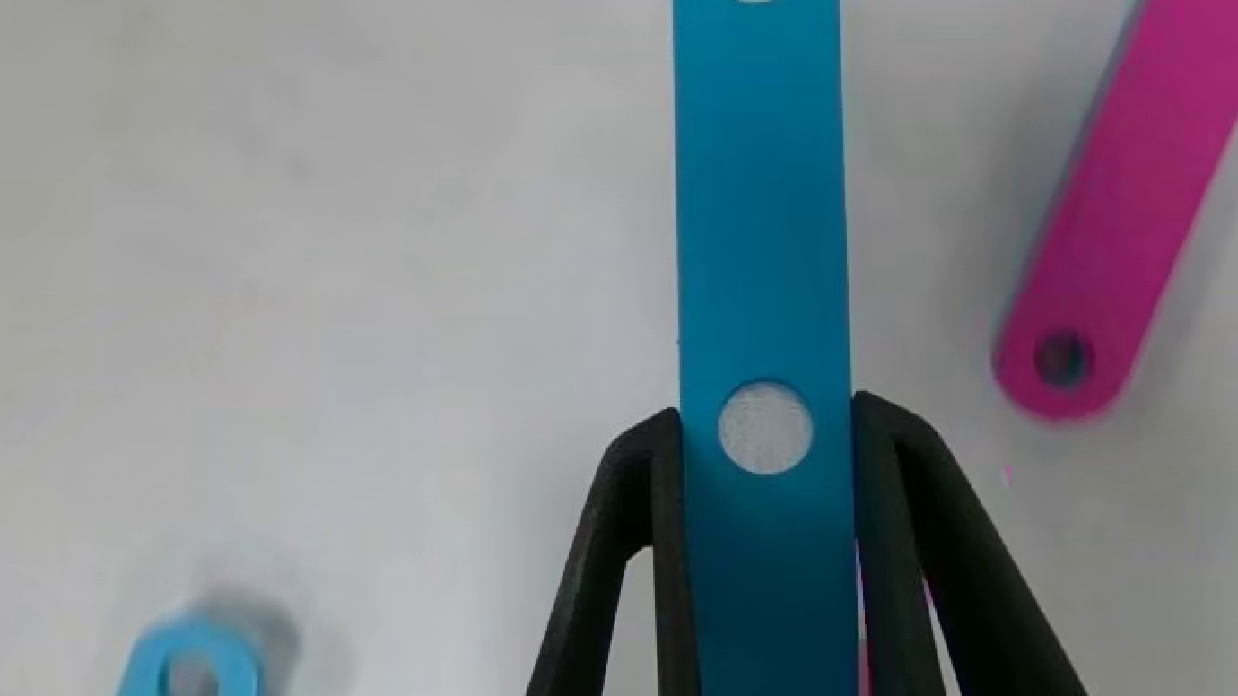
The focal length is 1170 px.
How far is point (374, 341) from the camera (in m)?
0.19
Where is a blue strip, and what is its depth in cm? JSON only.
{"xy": [765, 194], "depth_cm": 12.8}
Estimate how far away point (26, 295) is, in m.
0.19
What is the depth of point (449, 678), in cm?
18.3
